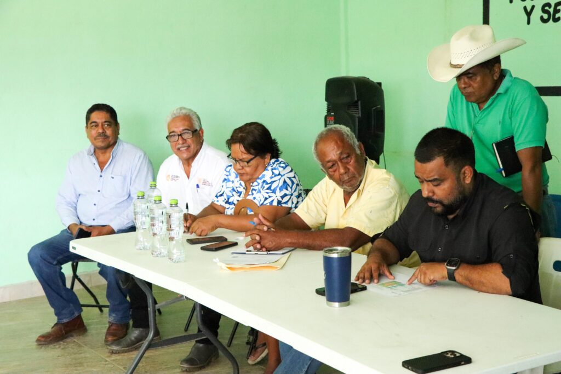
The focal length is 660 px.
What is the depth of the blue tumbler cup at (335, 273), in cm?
198.7
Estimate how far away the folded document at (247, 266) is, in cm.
264.6
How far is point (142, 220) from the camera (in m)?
3.283
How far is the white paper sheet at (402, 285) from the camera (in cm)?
223.2
